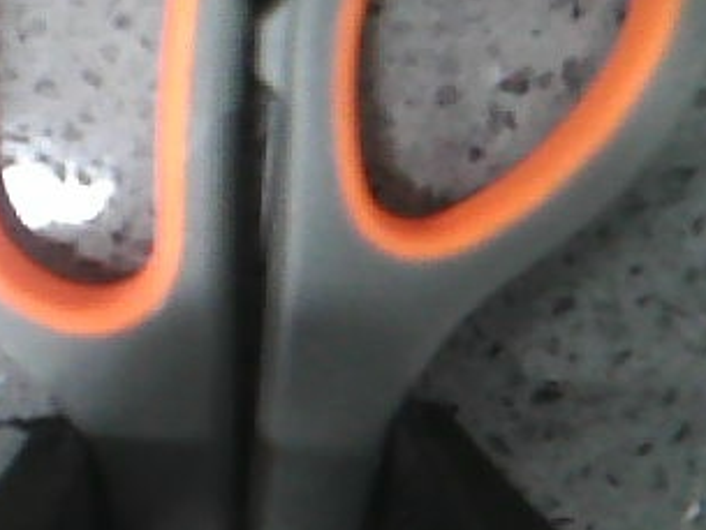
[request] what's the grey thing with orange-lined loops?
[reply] It's a pair of scissors, with the handles in view.
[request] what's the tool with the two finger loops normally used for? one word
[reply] Cutting
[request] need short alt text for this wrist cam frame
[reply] Close-up of grey and orange scissor handles over a speckled surface.
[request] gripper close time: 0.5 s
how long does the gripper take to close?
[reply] The gripper close time is 0.5 s.
[request] Depth reading at the scissors at (x=271, y=241)?
[reply] The z-distance from the camera to the scissors at (x=271, y=241) is 4.3 inches.
